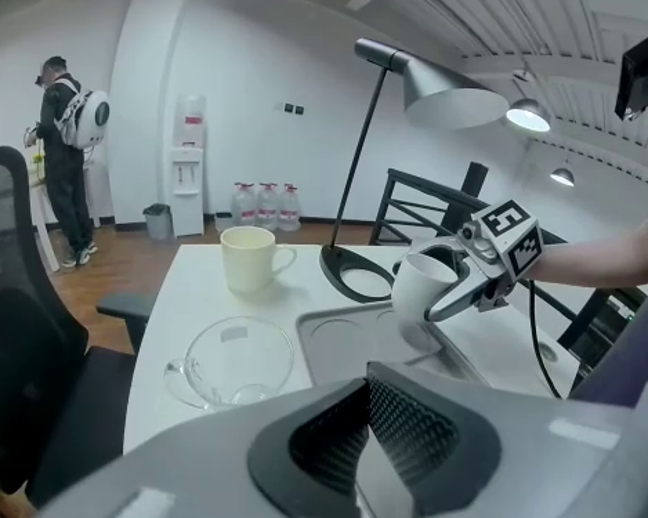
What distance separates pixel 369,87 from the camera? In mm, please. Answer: about 2060 mm
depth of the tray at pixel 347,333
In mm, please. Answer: about 285 mm
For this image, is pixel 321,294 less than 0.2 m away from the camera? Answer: no
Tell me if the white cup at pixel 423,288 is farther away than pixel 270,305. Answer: no
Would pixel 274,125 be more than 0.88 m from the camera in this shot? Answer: yes
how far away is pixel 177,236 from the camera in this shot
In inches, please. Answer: about 78 in
